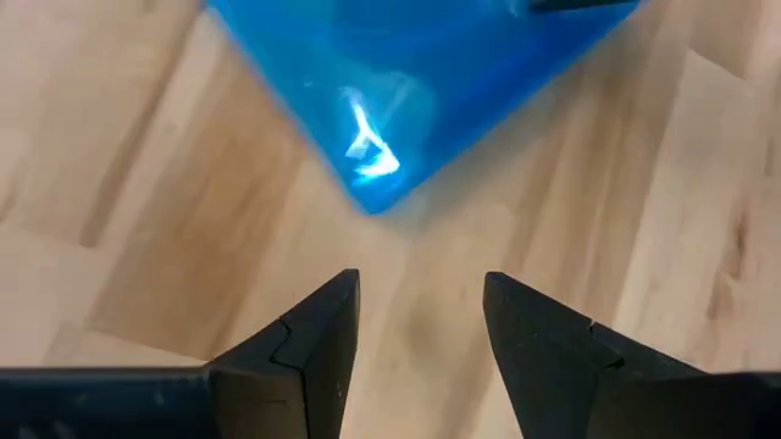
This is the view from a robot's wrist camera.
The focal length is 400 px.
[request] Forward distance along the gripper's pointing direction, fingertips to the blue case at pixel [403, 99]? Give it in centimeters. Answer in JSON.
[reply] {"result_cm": 3.9}
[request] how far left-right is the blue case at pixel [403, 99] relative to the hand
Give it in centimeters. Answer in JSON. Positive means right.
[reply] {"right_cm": -0.7}
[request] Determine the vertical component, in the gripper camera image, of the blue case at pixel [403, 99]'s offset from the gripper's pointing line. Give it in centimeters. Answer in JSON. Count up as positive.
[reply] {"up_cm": 4.9}
